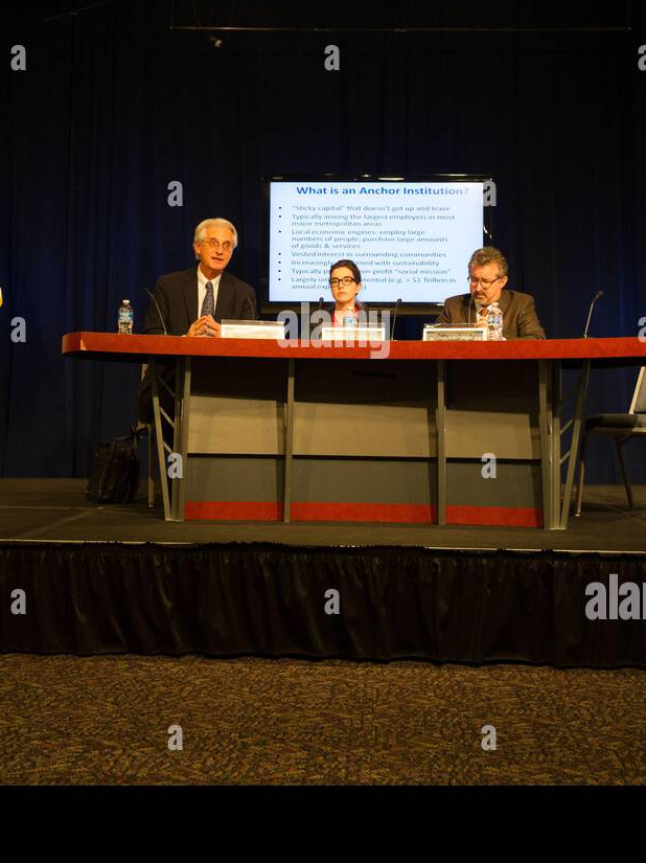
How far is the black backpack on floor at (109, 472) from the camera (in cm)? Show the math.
Endpoints: (117, 437), (117, 504)
Real size ≈ 31.4 cm
Apparent size = 504 − 437 = 67 px
Focal length ≈ 940 px
Distance = focal length × real size ÷ apparent size = 940 × 31.4 ÷ 67 = 440.5 cm
